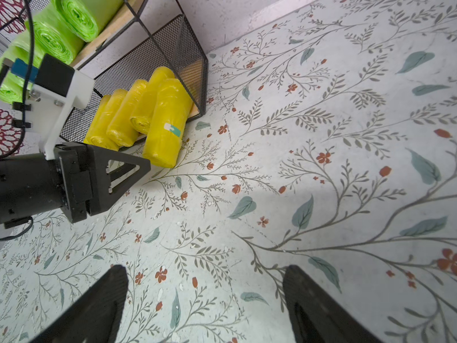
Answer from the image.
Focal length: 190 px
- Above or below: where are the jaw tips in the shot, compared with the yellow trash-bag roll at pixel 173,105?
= below
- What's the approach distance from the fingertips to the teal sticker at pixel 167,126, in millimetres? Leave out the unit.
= 228
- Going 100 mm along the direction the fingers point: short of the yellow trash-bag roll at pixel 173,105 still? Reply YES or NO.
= YES
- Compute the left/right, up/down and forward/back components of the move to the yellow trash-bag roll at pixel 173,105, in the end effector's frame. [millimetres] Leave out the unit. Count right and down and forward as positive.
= [-52, -35, 253]
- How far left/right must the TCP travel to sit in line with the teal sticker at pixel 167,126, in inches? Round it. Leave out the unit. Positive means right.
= -2
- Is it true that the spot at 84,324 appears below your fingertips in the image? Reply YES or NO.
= YES
